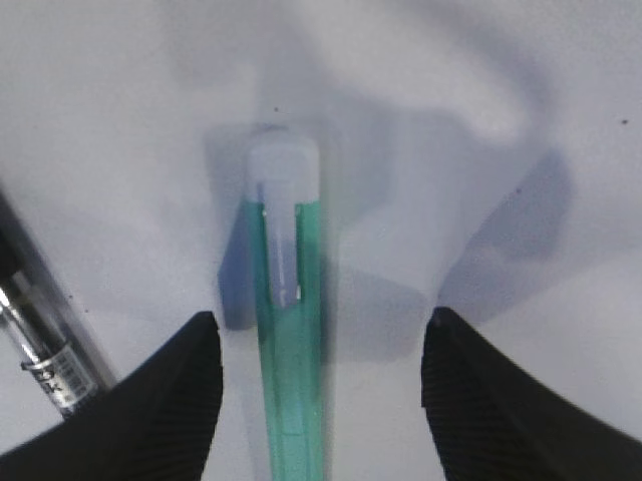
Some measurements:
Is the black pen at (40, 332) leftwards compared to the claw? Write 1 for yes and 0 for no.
1
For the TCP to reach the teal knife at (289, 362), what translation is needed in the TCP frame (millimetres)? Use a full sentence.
To bring the fingertips to the teal knife at (289, 362), the gripper must move 7mm left, 8mm down and 4mm back.
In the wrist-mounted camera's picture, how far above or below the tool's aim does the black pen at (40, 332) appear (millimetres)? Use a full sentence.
In the wrist camera image, the vertical offset of the black pen at (40, 332) from the gripper's pointing line is 3mm down.
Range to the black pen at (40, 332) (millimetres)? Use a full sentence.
Relative to the camera, the black pen at (40, 332) sits at a depth of 124mm.
